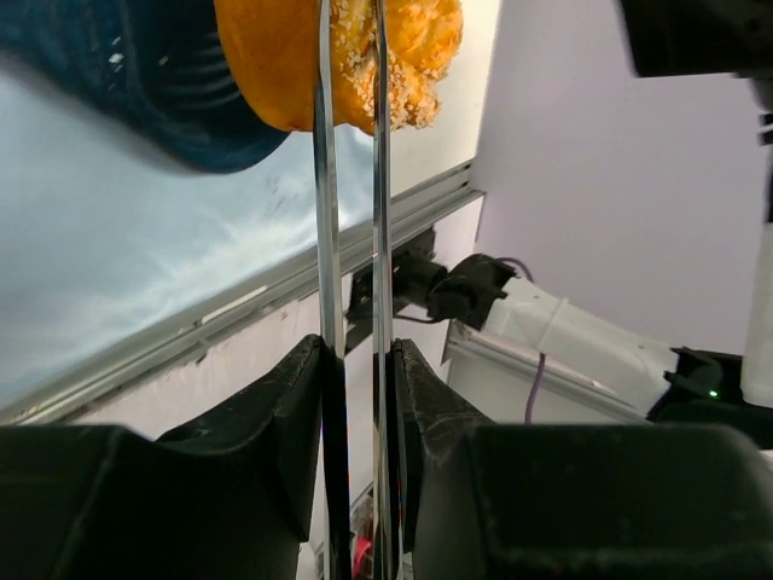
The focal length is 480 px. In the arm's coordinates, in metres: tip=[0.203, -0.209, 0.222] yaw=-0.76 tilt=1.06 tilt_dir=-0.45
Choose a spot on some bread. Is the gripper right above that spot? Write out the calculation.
Bread: at (269, 36)
Where the gripper would land: (19, 207)
Gap right in the picture ≈ 0.087 m
Gap up in the picture ≈ 0.072 m
Picture right, in the arm's axes = (cos(yaw), sin(yaw)) = (cos(-0.76), sin(-0.76)) = (0.725, -0.689)
Picture up, in the arm's axes = (-sin(yaw), cos(yaw)) = (0.689, 0.725)
Move = gap right × picture right + gap up × picture up = 0.087 × (0.725, -0.689) + 0.072 × (0.689, 0.725) = (0.113, -0.008) m
Target = tip + move = (0.203, -0.209) + (0.113, -0.008) = (0.316, -0.217) m
Distance to move = √(0.113² + (-0.008)²) = 0.113 m
Lined up (within 0.02 m)? 0.113 ≥ 0.02, so no
